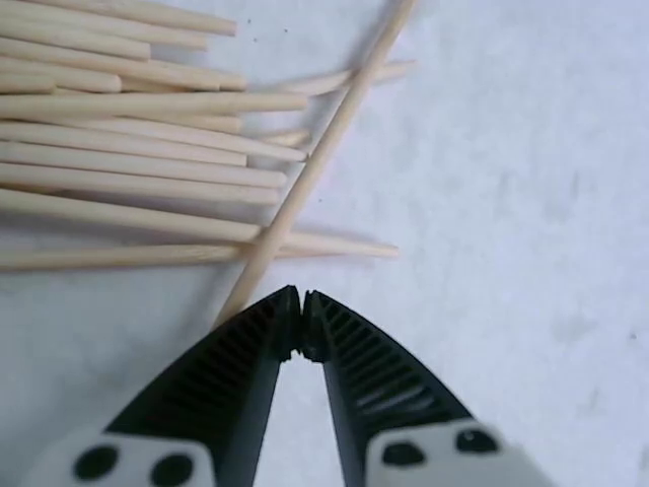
depth to the single crossing chopstick at (325, 152) (inches): 6.0
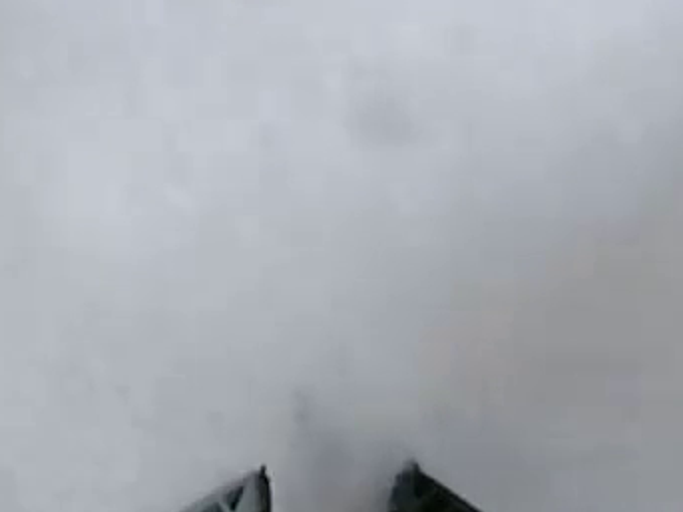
depth to point (618, 257) (inches): 5.3
